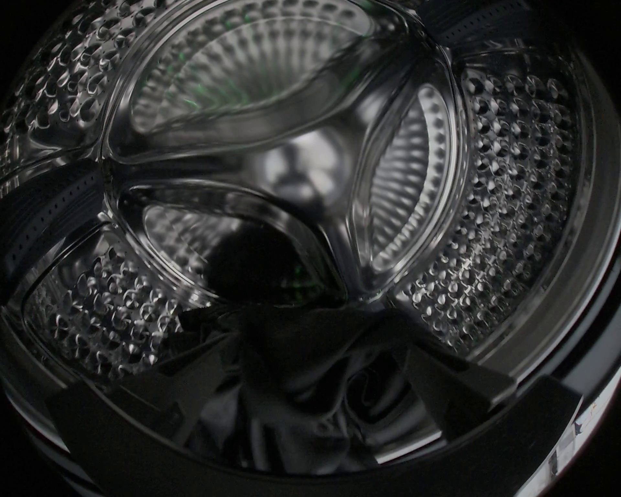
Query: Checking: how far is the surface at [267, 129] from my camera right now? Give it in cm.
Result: roughly 12 centimetres
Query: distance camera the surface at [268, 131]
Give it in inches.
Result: roughly 5 inches
